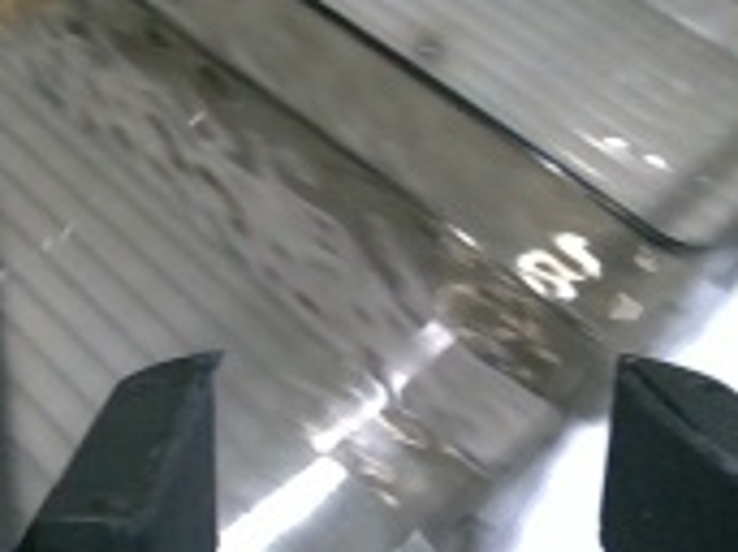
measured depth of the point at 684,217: 29 centimetres
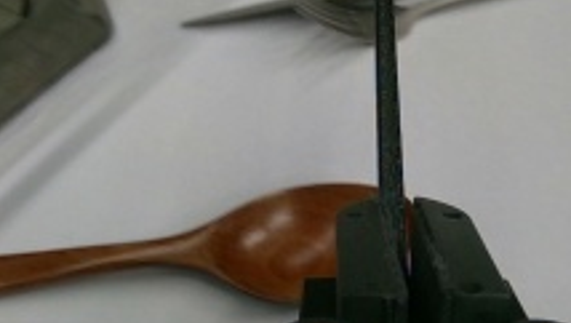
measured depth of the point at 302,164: 21 centimetres
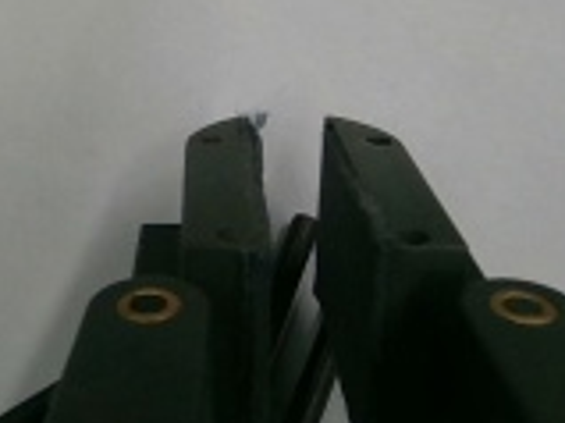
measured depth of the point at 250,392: 7 centimetres
